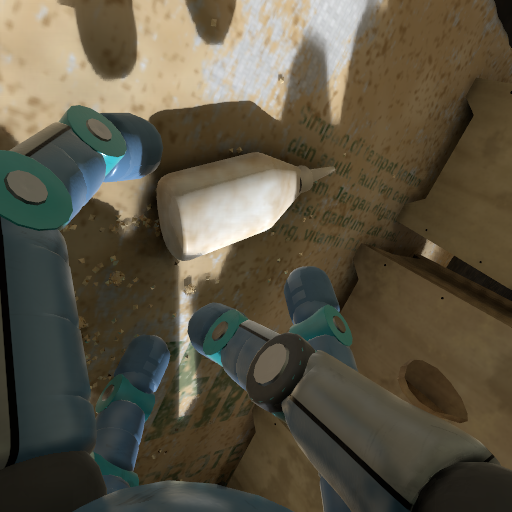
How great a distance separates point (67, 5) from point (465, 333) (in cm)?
21.8

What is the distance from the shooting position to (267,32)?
0.149 meters

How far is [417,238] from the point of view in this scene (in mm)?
316

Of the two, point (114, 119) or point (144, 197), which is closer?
point (114, 119)

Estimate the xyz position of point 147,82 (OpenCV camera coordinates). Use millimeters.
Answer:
(-34, -54, 131)

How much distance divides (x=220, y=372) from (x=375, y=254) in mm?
117

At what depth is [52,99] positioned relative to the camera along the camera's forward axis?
117 mm

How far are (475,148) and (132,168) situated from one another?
223 millimetres

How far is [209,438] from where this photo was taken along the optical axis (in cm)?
27.1

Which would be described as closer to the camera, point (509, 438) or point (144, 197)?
point (144, 197)

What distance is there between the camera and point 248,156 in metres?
0.159

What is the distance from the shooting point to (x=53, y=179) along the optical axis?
0.067 metres

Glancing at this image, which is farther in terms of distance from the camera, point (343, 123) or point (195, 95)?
point (343, 123)

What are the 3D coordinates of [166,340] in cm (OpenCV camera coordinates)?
(-4.2, 4.0, 19.7)

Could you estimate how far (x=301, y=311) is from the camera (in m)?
0.125

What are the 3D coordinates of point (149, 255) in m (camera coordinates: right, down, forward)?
(-0.042, 0.000, 0.166)

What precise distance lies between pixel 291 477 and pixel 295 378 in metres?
0.218

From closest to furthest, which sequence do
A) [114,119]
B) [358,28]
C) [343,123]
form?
1. [114,119]
2. [358,28]
3. [343,123]

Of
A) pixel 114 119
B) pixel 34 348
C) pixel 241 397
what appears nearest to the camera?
pixel 34 348

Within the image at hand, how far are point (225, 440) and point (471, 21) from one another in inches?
11.44

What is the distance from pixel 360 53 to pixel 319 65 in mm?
25

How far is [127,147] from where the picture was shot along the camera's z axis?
92 millimetres

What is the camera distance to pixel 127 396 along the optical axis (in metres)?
0.132
